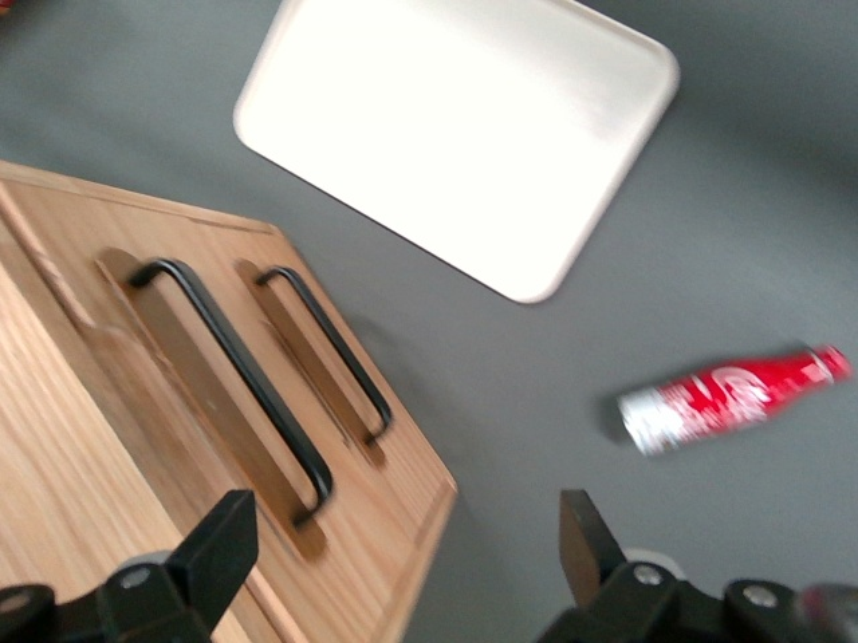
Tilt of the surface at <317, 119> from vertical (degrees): 90
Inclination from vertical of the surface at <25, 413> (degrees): 82
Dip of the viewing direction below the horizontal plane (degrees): 77
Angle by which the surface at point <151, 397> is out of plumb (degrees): 2
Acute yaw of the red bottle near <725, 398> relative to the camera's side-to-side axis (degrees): 21
